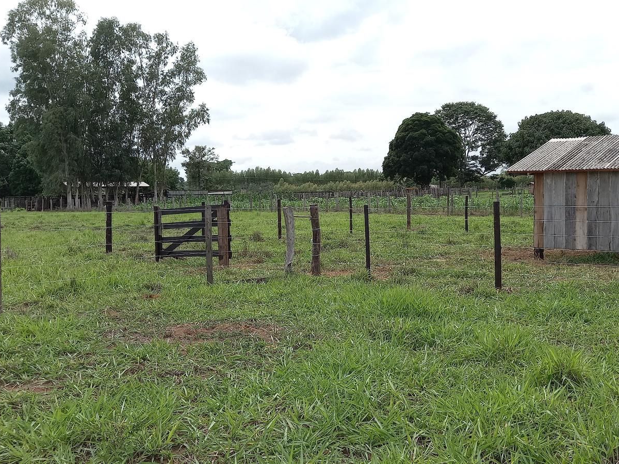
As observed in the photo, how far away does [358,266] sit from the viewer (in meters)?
10.6

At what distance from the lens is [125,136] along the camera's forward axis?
44970 millimetres

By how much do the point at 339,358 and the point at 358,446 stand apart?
4.55ft

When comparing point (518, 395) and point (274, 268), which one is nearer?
point (518, 395)

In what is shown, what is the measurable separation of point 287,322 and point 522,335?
2614mm

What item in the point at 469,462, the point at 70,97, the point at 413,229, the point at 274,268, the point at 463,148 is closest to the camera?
the point at 469,462

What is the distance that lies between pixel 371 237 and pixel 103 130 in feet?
112

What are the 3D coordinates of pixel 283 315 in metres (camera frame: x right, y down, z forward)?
(-0.28, 0.99, 6.68)

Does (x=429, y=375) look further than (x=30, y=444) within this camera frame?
Yes

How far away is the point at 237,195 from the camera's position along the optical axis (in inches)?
2094

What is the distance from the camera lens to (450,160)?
188 feet

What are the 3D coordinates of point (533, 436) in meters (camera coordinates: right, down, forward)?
(1.37, 1.26, 3.28)

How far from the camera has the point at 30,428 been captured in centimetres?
393

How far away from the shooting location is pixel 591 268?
32.5ft

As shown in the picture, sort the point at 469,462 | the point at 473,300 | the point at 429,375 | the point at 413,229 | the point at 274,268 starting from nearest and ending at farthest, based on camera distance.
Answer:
the point at 469,462
the point at 429,375
the point at 473,300
the point at 274,268
the point at 413,229

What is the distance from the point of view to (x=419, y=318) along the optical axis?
6.20 metres

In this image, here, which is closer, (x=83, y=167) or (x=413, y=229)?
(x=413, y=229)

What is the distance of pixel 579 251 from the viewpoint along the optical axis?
1228 centimetres

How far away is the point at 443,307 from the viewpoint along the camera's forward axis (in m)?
6.52

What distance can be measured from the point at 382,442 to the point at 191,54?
151ft

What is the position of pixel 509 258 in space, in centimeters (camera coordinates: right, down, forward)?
(434, 58, 1168)

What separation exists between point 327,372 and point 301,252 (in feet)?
28.0

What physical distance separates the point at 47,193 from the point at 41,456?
4578 centimetres
